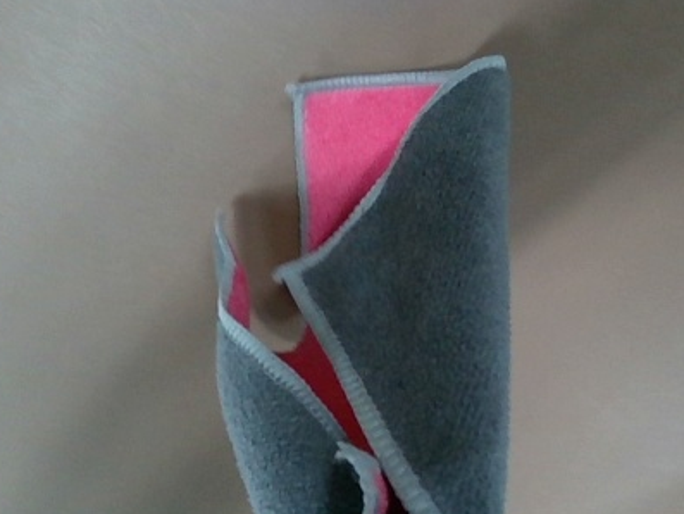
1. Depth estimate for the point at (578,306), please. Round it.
I'd estimate 0.34 metres.
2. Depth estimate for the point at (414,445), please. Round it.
I'd estimate 0.17 metres.
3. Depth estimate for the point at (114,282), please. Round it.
I'd estimate 0.34 metres.
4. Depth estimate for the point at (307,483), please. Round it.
I'd estimate 0.17 metres.
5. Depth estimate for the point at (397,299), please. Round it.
I'd estimate 0.22 metres.
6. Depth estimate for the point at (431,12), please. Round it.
I'd estimate 0.29 metres.
